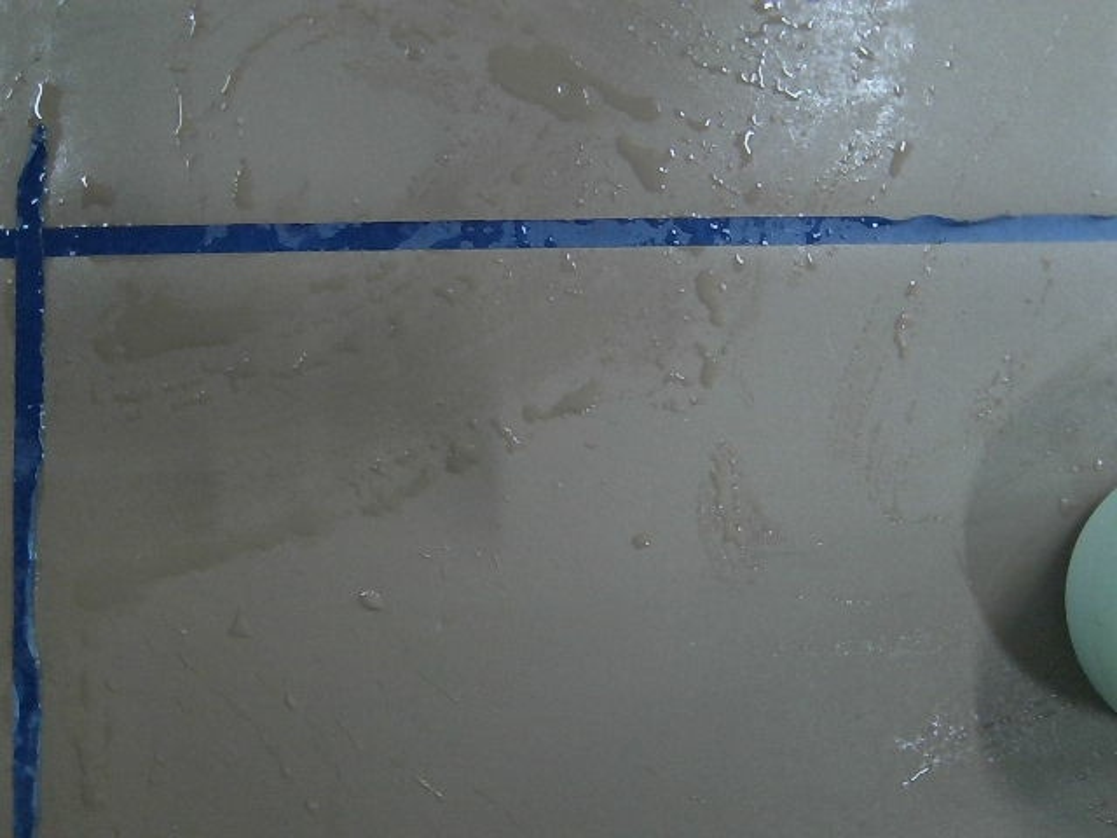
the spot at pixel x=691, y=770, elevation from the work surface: 0.0 cm
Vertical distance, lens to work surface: 28.1 cm
